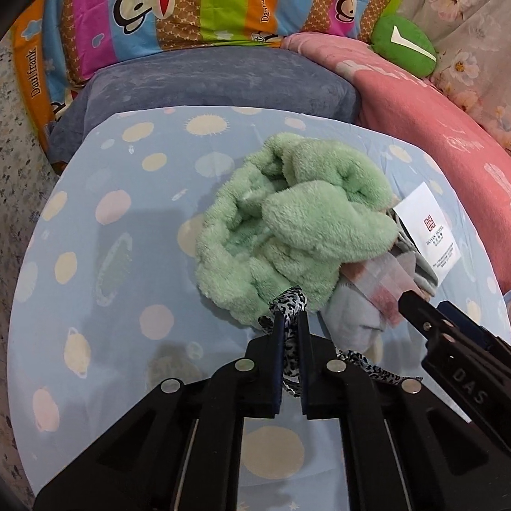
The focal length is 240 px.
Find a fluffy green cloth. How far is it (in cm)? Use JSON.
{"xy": [297, 212], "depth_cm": 13.0}
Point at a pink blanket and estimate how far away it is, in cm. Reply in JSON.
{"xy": [446, 135], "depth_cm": 43.1}
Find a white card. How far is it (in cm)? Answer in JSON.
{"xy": [420, 212], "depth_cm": 24.5}
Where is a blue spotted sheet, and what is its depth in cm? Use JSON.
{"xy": [112, 315], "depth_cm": 16.0}
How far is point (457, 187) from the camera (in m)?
0.434
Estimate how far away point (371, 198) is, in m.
0.157
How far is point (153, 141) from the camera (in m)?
0.267
